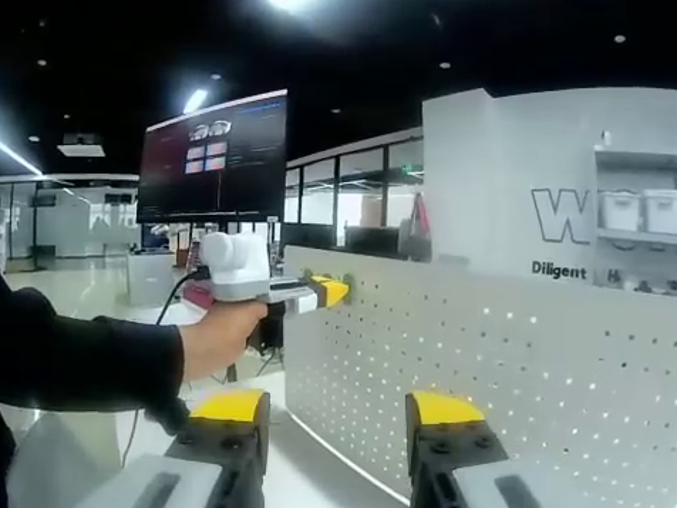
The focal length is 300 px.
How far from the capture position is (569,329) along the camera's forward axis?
0.203m

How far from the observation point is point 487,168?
245.5 centimetres

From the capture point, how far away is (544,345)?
223 mm

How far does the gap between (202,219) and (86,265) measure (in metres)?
5.157

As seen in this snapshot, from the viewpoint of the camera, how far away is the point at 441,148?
9.036 feet

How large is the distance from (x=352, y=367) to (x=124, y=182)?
19.579 ft

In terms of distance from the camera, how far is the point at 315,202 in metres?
5.110

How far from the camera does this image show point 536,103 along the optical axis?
207.2cm

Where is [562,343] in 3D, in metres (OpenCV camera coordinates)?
(0.203, 0.081, 0.208)

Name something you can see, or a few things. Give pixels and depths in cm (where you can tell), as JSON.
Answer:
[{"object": "dark monitor screen", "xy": [215, 157], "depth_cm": 76.0}, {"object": "white counter", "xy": [330, 501], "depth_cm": 34.4}, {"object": "dark sleeve", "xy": [73, 350]}]

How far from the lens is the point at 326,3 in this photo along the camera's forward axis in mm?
1572

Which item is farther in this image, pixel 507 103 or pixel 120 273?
pixel 120 273

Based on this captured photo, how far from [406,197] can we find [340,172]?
1.345 m

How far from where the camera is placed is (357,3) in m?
1.569

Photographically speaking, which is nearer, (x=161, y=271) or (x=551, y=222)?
(x=551, y=222)

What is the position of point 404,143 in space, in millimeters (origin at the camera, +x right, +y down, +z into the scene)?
(923, -1536, 3905)

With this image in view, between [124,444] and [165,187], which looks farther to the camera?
[165,187]

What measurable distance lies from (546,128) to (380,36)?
1660 millimetres
